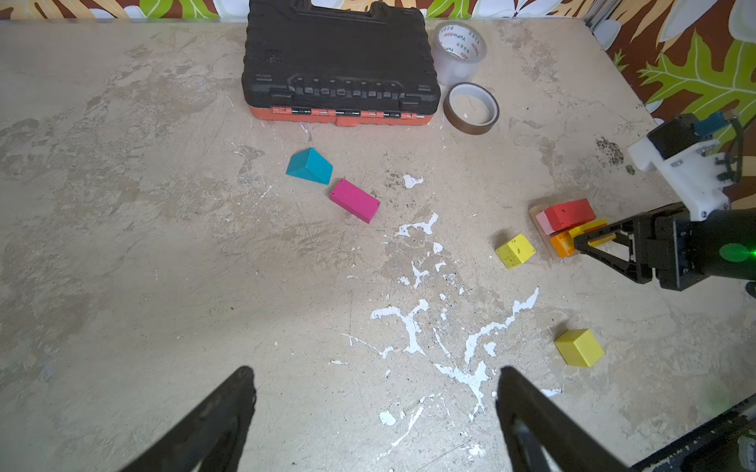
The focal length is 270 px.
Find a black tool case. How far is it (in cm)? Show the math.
Position in the image: (340, 61)
Edge pixels: (243, 61), (433, 65)
Span in pixels = √((433 − 243)² + (65 − 61)²) = 190 px
Physical span ≈ 25.9 cm
Depth = focal length × physical span / span in pixels = 270 × 25.9 / 190 = 36.8 cm
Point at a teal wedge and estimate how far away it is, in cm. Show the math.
Position in the image: (309, 166)
Edge pixels: (290, 159), (333, 169)
Span in pixels = √((333 − 290)² + (169 − 159)²) = 44 px
Physical span ≈ 5.6 cm
Depth = focal length × physical span / span in pixels = 270 × 5.6 / 44 = 34.4 cm
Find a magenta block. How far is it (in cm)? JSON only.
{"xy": [354, 200], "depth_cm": 33.9}
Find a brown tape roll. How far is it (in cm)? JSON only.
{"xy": [471, 107], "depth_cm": 45.3}
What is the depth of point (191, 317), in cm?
27.8
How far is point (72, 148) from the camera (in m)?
0.320
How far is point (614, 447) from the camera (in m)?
0.301
